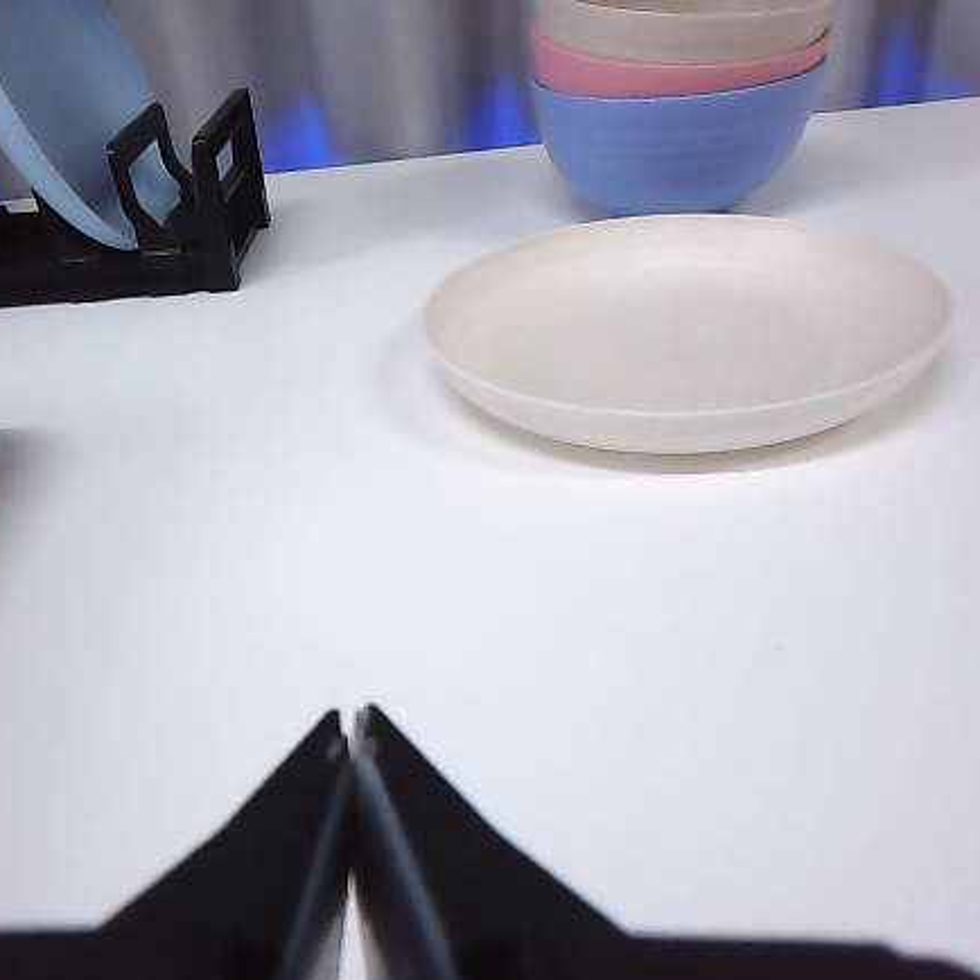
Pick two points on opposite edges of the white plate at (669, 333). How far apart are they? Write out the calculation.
True size ≈ 19.3 cm
Edges: (430, 334), (947, 334)
Size in the image = 947 - 430 = 517 px
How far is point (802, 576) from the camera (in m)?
0.308
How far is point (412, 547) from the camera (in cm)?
34.6
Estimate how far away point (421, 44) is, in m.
0.725
